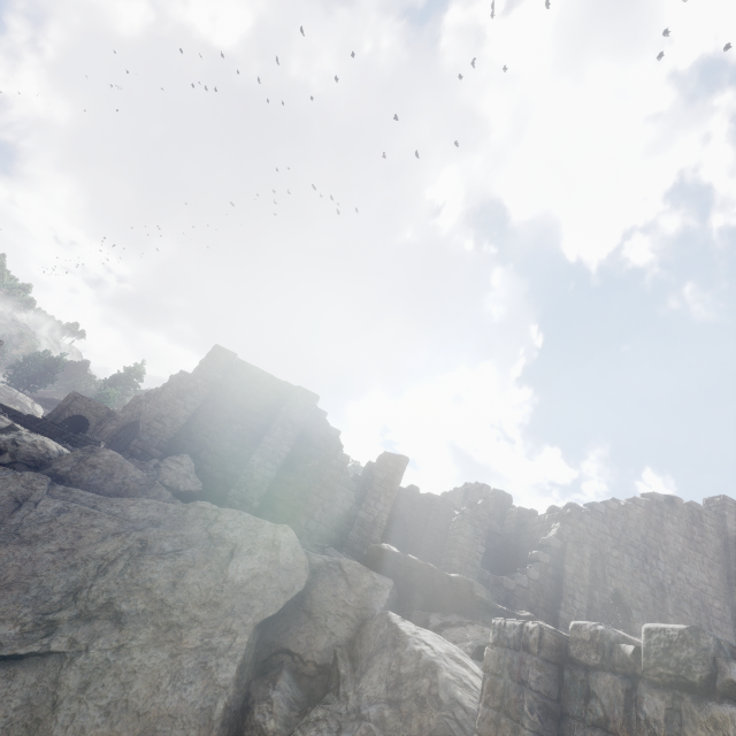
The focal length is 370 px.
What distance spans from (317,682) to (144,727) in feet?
11.9

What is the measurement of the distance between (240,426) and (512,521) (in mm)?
17831

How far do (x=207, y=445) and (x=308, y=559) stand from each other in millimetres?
7669

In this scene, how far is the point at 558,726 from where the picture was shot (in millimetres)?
4004

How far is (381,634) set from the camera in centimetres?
891

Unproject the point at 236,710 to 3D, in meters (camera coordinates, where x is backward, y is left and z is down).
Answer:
(-7.79, 2.79, 7.24)

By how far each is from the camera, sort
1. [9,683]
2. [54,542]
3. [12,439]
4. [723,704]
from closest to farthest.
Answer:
[723,704]
[9,683]
[54,542]
[12,439]

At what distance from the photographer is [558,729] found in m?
3.99

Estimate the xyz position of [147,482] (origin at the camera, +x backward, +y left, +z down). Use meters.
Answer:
(-12.95, 7.75, 4.03)

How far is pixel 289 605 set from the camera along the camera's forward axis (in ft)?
33.3

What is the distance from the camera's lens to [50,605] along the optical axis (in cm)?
863

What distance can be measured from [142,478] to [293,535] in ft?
19.9

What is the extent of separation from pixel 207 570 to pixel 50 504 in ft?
17.4

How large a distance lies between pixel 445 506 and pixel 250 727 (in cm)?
1669

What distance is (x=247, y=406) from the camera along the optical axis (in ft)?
58.2

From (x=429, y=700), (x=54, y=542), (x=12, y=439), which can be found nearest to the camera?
(x=429, y=700)

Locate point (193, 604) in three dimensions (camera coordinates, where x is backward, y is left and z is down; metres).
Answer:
(-9.20, 4.36, 5.91)

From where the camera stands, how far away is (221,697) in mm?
7660

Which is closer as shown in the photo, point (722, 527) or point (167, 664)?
point (167, 664)

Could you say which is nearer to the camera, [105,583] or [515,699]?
[515,699]

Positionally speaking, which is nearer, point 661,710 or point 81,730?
point 661,710

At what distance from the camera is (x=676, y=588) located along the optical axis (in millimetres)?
18578

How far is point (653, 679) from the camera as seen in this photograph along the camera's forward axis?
318cm
